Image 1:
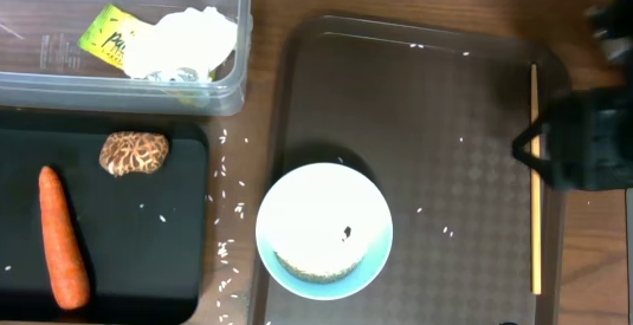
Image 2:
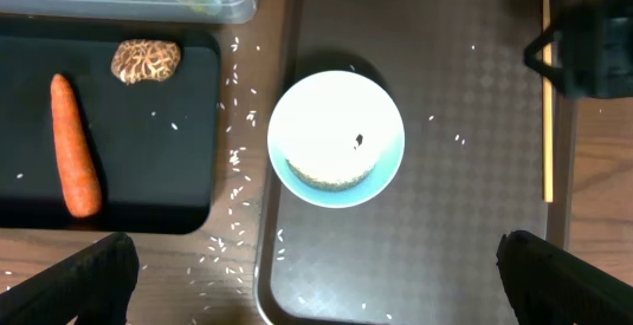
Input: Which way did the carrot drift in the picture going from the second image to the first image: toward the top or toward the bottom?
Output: Toward the bottom.
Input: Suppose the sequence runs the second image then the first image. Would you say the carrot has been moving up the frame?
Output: No.
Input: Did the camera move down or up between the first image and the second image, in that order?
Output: Down.
